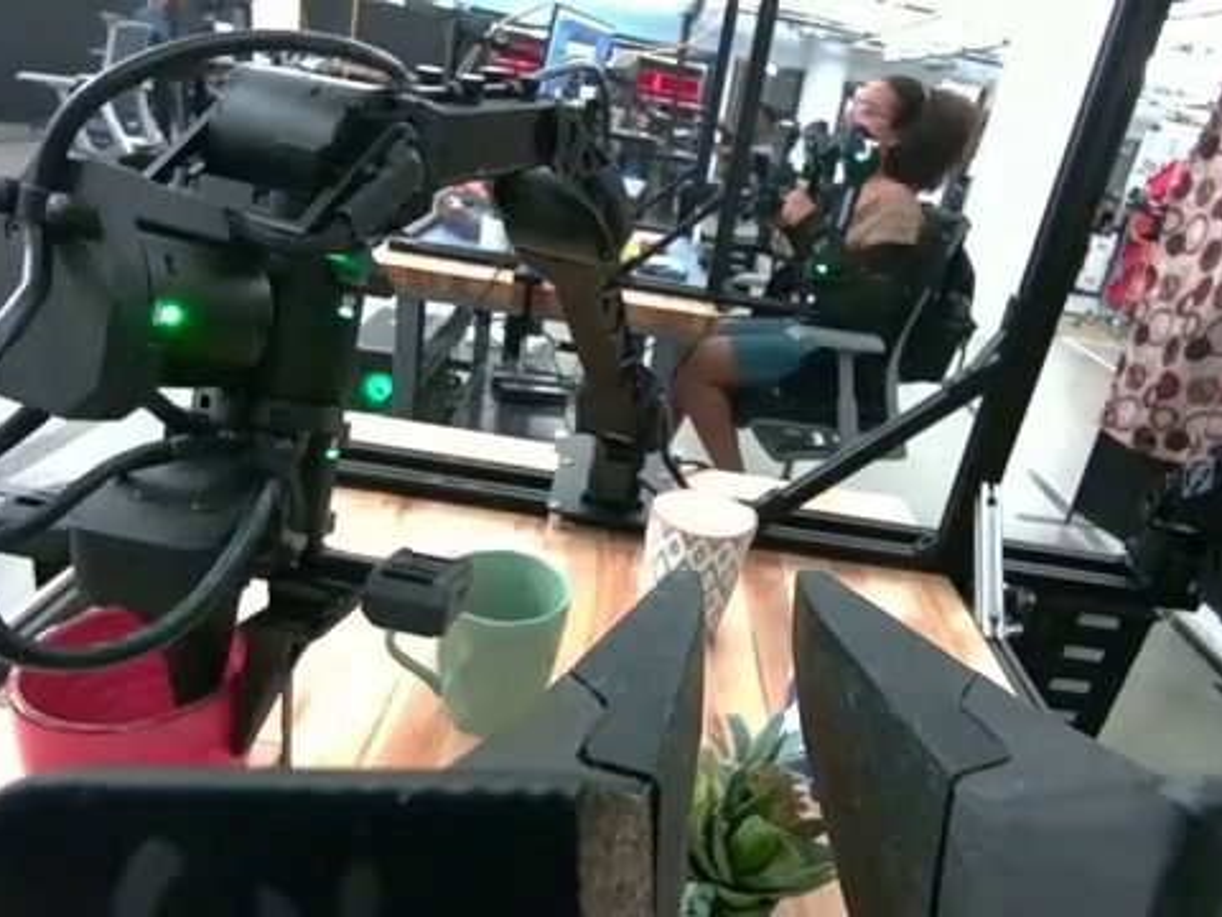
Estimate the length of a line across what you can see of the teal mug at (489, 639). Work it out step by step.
True size: about 11.2 cm
Opposite edges: (436, 693), (559, 571)
Apparent size = sqrt((559 - 436)^2 + (693 - 571)^2) = 173 px
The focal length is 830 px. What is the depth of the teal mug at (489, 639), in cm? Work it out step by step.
Distance = focal length * true size / apparent size = 830 * 11.2 / 173 = 53.7 cm
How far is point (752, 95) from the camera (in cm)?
201.4
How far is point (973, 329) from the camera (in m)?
2.24
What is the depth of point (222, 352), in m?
0.29
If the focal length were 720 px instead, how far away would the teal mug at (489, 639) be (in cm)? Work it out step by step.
Distance = focal length * true size / apparent size = 720 * 11.2 / 173 = 46.6 cm
